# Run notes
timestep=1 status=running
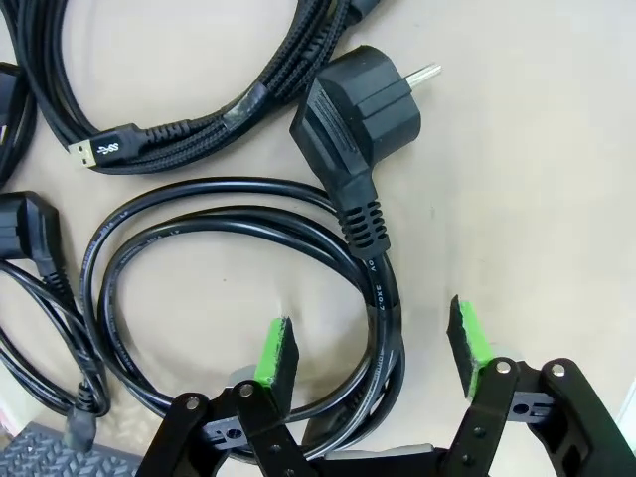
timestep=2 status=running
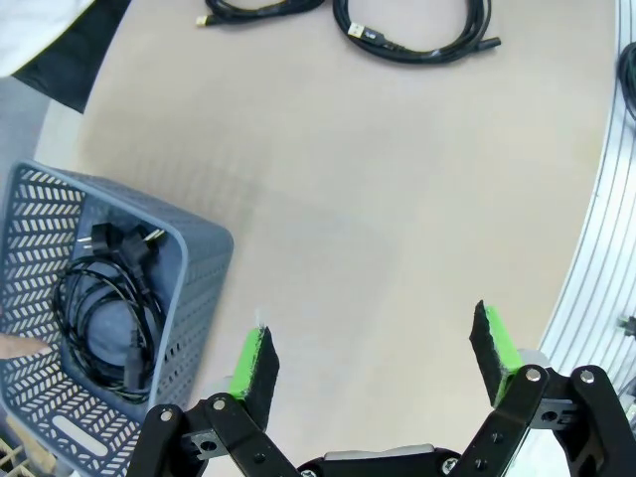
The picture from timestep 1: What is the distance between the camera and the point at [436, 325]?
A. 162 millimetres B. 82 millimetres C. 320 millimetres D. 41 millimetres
A
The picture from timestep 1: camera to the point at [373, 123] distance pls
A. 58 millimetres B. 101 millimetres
B
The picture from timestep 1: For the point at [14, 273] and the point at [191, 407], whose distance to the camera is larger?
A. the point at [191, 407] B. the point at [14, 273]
B
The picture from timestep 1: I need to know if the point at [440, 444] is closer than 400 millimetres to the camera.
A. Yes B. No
A
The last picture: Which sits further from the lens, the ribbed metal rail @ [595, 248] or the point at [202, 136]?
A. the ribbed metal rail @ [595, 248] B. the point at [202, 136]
A
